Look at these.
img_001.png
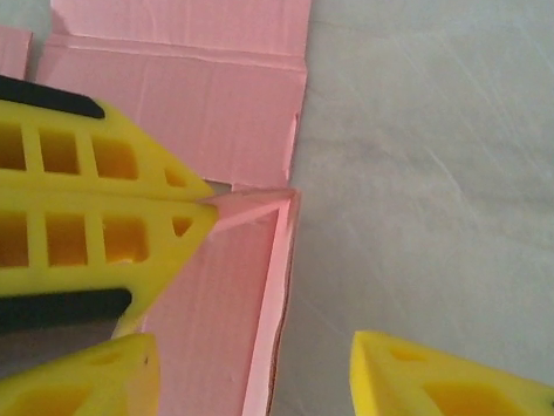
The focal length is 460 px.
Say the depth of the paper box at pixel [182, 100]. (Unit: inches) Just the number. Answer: 6
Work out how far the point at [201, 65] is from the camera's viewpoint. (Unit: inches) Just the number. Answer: 6
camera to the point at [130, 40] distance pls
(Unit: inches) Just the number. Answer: 6
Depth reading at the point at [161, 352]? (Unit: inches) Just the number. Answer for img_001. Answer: 6
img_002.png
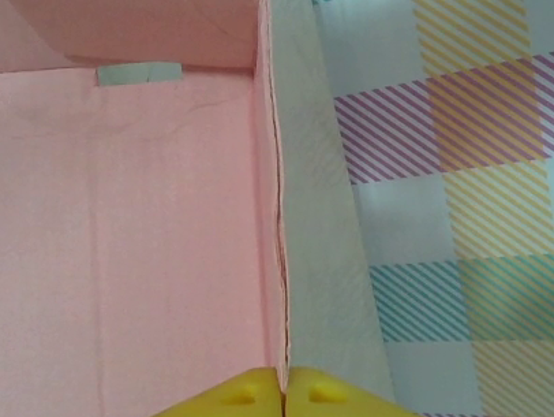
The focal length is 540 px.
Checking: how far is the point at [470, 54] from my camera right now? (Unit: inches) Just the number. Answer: 18
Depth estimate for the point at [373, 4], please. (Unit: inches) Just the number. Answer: 19
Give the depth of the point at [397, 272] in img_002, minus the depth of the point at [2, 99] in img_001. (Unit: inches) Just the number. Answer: 18
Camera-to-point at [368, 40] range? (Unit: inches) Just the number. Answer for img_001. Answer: 6
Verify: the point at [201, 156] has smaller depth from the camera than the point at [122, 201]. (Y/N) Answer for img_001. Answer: N
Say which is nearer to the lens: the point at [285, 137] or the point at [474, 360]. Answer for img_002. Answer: point at [285, 137]
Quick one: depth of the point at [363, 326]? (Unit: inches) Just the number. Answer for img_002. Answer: 19
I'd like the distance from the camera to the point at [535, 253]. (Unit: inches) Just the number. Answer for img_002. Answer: 19
